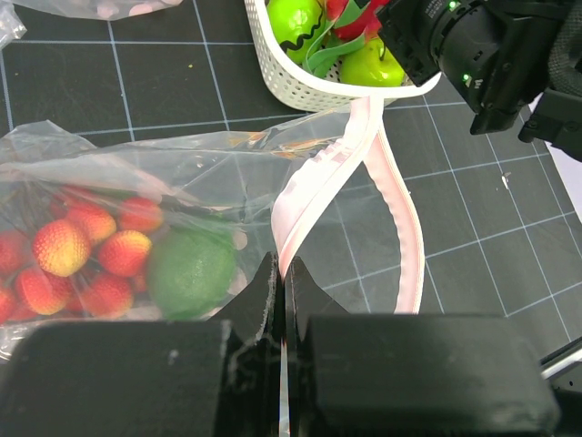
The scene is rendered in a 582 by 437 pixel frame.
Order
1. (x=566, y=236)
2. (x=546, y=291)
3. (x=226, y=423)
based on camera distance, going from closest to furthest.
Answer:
(x=226, y=423) → (x=546, y=291) → (x=566, y=236)

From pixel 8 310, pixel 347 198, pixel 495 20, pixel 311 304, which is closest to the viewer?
pixel 311 304

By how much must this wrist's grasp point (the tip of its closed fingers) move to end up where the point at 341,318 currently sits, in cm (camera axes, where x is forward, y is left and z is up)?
(-11.5, -0.8, 0.9)

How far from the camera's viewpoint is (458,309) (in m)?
0.460

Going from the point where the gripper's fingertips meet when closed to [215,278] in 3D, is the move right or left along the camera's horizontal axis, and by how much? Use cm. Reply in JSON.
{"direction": "left", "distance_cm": 7.1}

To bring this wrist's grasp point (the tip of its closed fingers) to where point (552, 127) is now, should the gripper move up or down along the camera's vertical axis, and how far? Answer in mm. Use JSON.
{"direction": "up", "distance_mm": 72}

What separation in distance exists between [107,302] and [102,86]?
0.228 metres

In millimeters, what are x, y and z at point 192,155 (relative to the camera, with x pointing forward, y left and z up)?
(376, 105, 69)

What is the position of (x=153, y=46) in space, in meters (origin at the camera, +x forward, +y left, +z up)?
(0.409, 0.160, 0.200)

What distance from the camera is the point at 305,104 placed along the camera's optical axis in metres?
0.427

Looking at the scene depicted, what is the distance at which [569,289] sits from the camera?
1.788ft

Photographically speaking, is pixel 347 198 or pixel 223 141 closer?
pixel 223 141

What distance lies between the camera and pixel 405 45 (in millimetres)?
299

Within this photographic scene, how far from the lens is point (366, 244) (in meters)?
0.438

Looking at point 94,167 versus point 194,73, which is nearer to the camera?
point 94,167

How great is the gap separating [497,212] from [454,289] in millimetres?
158

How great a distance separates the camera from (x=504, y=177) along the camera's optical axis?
0.561m

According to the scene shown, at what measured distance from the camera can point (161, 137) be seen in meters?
0.383

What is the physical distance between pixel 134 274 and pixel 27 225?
0.097 metres

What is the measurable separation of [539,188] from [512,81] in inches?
18.40

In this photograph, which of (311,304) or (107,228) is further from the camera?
(107,228)

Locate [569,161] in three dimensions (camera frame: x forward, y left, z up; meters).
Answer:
(0.613, -0.483, 0.102)

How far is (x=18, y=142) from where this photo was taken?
0.326 metres

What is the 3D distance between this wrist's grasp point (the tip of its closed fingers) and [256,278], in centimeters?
3.4

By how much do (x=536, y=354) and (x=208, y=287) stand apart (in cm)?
45.8

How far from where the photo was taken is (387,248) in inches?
17.61

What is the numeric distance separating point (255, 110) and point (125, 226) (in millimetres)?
206
